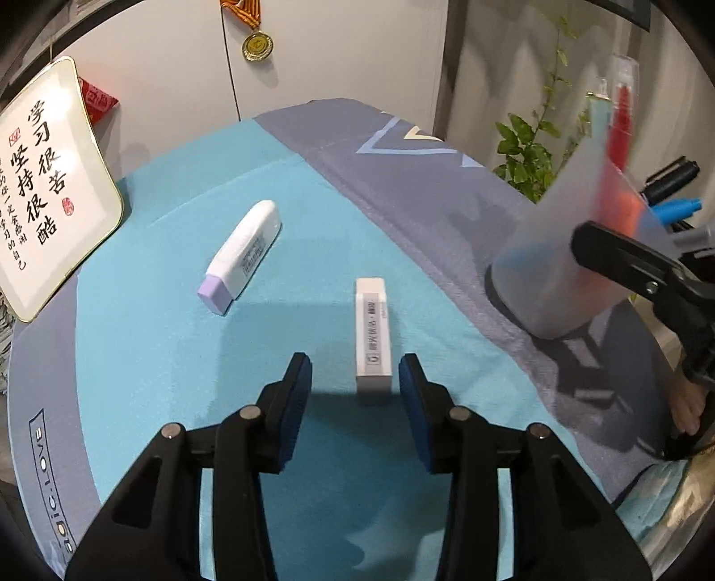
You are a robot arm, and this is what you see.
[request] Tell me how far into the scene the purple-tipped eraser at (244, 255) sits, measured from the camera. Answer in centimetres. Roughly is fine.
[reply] Close to 14 centimetres.
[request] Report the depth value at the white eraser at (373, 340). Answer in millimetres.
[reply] I'd say 124 millimetres.
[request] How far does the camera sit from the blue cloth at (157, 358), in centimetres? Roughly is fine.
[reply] 12 centimetres or so.
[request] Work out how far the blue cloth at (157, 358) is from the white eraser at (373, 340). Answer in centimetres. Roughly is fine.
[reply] It's about 12 centimetres.
